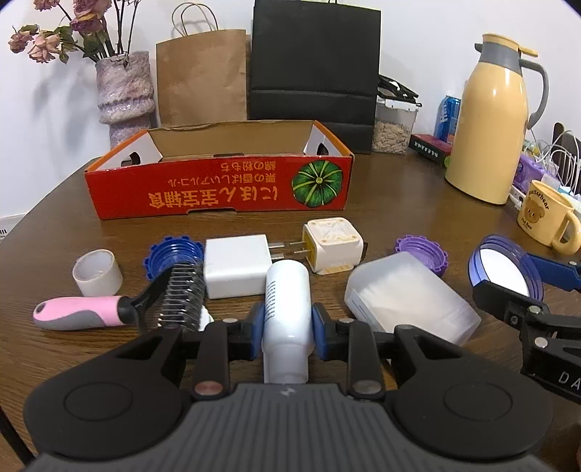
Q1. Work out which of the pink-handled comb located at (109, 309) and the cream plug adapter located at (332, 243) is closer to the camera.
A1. pink-handled comb

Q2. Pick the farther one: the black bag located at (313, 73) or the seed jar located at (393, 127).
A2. seed jar

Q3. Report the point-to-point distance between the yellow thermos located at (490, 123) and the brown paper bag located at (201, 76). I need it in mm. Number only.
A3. 546

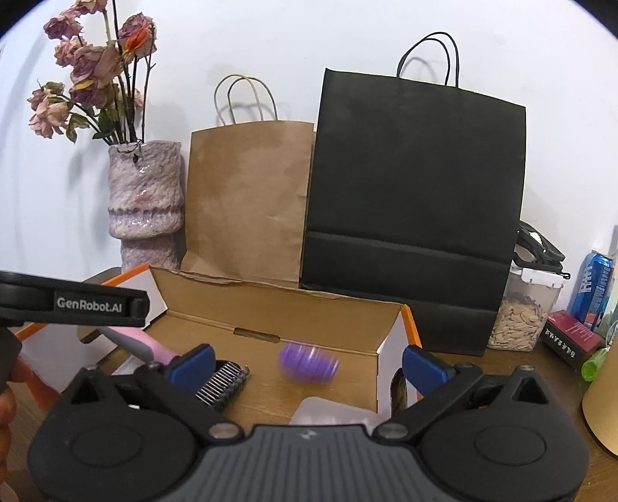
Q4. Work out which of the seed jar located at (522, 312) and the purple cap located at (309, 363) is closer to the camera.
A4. purple cap

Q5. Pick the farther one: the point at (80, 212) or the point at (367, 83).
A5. point at (80, 212)

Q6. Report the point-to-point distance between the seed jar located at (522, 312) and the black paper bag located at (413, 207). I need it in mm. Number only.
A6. 212

